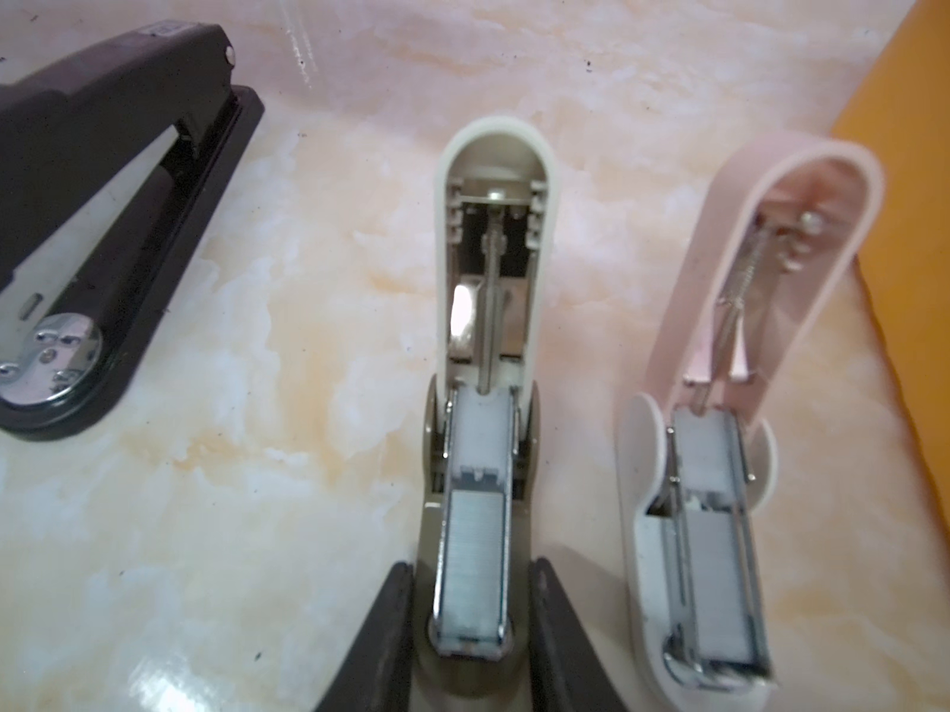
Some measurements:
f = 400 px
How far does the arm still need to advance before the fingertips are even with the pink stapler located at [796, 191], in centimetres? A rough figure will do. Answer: 1 centimetre.
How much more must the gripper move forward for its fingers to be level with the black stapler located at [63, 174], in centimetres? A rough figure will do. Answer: 6 centimetres.
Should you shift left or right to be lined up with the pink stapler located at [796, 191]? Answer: Right.
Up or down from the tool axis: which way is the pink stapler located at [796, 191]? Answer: Up.
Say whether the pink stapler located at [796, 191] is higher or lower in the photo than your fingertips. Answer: Higher.
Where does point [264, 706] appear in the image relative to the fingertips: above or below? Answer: Below.
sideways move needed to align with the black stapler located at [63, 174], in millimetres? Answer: Left 109 millimetres.
